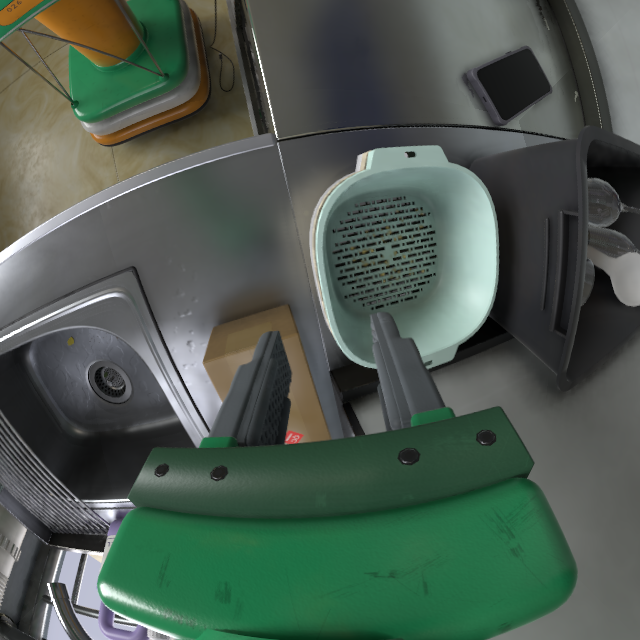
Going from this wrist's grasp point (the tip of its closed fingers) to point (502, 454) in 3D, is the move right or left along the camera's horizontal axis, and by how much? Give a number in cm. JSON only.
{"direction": "right", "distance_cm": 3.3}

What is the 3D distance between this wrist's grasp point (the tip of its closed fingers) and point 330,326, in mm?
76

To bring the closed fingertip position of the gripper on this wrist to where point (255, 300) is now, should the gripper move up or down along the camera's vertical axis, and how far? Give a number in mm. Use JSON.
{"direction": "up", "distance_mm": 34}

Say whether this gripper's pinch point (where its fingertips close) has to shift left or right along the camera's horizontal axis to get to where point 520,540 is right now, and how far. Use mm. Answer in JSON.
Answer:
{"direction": "right", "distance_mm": 28}

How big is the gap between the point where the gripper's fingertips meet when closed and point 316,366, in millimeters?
203

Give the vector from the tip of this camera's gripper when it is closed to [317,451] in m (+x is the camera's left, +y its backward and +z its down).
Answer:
(0.005, 0.091, 0.016)

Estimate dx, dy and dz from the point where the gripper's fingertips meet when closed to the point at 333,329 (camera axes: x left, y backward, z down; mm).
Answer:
(-6, -76, -6)

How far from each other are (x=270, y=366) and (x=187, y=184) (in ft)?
0.734

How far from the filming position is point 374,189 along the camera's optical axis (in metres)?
0.250

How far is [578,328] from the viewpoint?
0.282 meters

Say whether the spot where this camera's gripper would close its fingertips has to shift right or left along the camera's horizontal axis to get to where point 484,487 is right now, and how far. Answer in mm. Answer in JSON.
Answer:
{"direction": "right", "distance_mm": 27}

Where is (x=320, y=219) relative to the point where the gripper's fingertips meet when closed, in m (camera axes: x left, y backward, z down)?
(0.004, -0.042, -0.082)

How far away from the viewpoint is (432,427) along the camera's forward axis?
6.1cm

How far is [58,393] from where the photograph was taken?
1.581 ft

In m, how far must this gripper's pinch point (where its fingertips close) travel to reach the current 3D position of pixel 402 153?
0.150

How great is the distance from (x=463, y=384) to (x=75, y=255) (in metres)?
0.460

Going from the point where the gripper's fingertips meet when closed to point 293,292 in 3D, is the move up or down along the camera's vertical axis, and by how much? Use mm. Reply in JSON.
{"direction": "up", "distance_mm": 42}

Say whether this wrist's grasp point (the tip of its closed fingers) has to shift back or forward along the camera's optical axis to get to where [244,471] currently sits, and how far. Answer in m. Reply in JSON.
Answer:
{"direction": "back", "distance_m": 0.093}

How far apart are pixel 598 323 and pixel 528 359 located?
131mm

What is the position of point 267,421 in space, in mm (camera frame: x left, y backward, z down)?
(20, -104, 38)
